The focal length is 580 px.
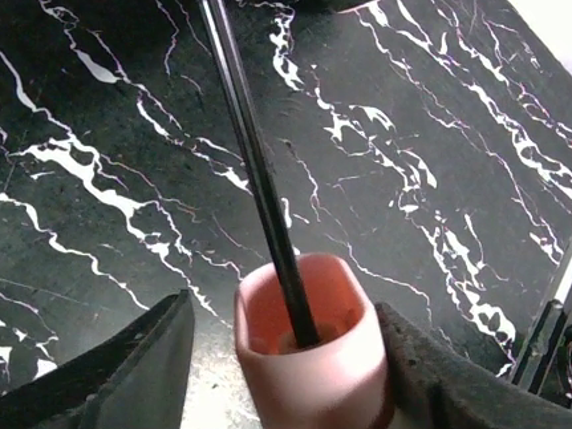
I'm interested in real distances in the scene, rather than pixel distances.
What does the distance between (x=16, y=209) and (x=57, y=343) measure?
7.1cm

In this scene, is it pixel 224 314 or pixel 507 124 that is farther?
pixel 507 124

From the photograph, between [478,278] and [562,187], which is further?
[562,187]

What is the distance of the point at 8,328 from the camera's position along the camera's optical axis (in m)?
0.270

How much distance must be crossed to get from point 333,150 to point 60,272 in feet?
0.631

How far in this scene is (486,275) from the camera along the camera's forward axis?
42.3cm

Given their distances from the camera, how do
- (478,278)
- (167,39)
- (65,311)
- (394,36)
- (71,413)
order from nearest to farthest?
(71,413) → (65,311) → (167,39) → (478,278) → (394,36)

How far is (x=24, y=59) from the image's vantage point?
0.312 meters

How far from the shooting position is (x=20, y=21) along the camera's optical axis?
1.040ft

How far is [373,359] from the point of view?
110 millimetres

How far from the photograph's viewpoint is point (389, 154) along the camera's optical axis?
0.413 m

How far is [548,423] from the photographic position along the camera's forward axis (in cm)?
7.0

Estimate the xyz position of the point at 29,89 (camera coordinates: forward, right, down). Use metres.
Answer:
(0.308, -0.137, -0.066)

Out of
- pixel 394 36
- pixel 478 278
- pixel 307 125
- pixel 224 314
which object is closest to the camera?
pixel 224 314

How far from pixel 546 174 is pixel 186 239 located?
0.325 metres

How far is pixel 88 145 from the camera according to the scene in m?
0.314

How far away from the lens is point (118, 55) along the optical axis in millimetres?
338

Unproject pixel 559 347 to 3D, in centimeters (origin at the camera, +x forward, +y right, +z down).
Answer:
(42.9, 20.7, 10.1)

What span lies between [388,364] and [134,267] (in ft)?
0.715

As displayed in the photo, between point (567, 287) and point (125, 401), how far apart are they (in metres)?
0.453

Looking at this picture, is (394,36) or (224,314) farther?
(394,36)

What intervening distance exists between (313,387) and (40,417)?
4.8 centimetres

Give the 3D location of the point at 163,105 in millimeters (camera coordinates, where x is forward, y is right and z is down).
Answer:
(342, -72, -64)
